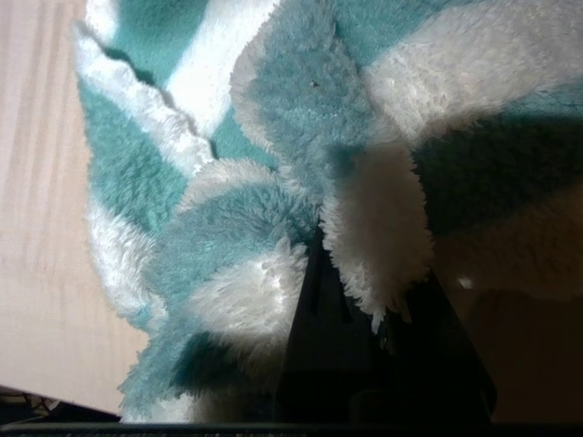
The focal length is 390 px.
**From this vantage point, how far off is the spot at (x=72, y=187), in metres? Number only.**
0.209

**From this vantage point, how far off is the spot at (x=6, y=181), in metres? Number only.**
0.217

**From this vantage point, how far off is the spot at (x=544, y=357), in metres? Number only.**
0.161

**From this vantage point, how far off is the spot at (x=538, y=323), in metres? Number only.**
0.158

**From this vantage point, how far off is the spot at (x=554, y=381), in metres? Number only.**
0.162

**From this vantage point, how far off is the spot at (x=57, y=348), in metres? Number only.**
0.223

